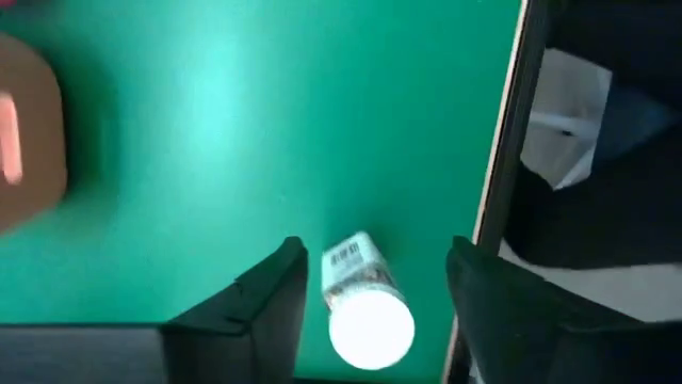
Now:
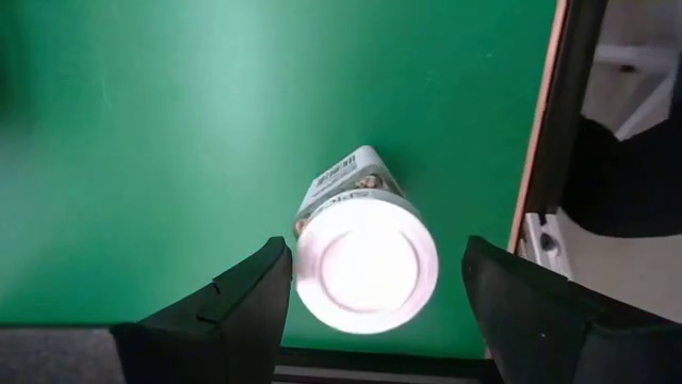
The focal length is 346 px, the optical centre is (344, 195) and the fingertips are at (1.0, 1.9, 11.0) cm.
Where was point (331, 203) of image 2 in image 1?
[352, 292]
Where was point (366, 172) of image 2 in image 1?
[371, 268]
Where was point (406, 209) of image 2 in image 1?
[401, 298]
